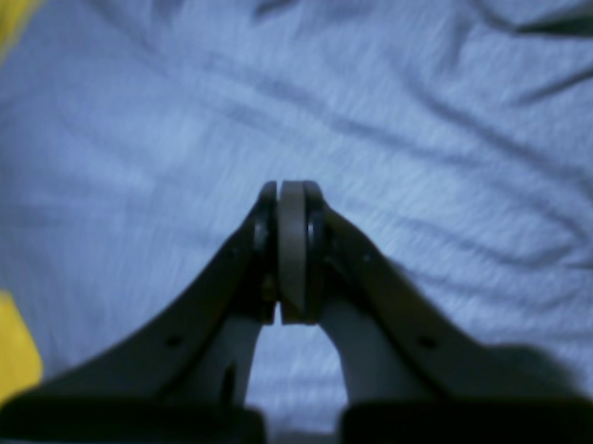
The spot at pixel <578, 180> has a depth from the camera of 203 mm.
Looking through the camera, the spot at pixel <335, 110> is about 258 mm away.
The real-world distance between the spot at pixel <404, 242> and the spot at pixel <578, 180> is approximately 109 mm.
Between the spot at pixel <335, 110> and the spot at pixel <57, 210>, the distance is 267 mm.
